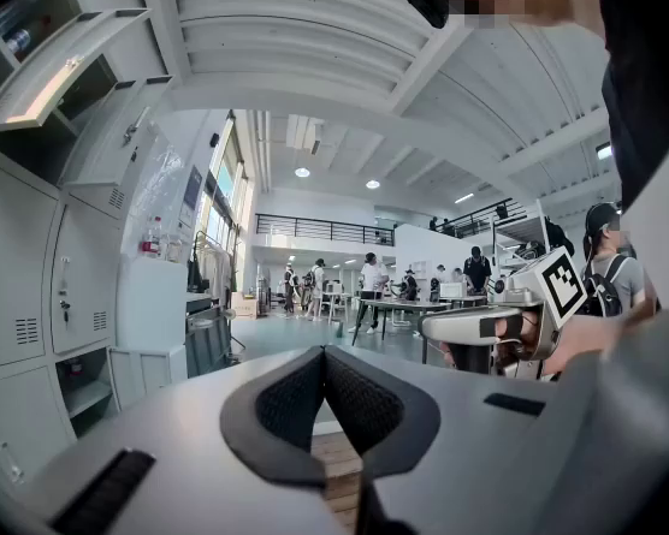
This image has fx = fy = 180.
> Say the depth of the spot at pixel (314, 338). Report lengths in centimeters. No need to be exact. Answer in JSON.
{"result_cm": 313}
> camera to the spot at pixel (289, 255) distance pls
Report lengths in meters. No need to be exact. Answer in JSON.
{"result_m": 5.48}
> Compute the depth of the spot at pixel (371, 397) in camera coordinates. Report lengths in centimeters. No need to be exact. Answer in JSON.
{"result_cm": 7}
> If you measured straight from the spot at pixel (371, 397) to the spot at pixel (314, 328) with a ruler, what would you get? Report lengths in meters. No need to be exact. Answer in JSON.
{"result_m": 3.94}
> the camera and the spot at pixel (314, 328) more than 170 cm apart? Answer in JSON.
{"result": true}
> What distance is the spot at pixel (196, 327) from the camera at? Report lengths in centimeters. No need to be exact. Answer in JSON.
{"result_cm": 106}
